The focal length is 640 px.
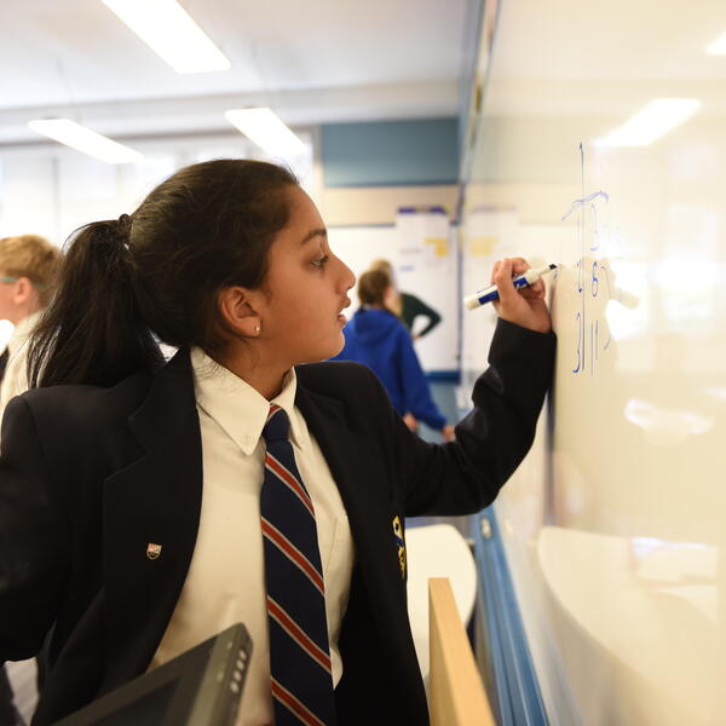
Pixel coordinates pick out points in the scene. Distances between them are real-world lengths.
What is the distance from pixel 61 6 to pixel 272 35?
114 cm

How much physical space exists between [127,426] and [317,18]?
339 centimetres

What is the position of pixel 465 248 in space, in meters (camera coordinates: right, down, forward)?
(0.62, -0.69, 3.84)

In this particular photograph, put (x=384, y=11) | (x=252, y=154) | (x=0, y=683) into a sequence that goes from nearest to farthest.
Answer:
(x=0, y=683) → (x=384, y=11) → (x=252, y=154)

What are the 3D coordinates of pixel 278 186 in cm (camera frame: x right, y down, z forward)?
(-12, -24, 87)

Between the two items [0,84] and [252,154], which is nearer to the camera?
[0,84]

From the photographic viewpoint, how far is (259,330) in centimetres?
88

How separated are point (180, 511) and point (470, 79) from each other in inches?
110

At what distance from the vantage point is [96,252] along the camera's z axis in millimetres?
917

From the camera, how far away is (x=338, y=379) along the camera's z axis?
101cm

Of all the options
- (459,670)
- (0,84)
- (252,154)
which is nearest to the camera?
(459,670)

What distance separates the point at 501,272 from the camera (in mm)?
911

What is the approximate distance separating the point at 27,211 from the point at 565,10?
20.3 feet

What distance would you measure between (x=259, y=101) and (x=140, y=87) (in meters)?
0.84

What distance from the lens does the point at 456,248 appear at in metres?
5.08

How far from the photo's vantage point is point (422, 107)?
4.74m

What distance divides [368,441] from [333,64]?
12.7ft

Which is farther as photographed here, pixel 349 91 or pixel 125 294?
pixel 349 91

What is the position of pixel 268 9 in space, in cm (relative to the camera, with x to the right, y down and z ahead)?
(-51, -191, 343)

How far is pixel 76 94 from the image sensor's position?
4.67 meters

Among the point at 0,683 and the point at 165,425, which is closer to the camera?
the point at 165,425

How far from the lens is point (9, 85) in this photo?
4410 millimetres

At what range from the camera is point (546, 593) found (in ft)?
2.96
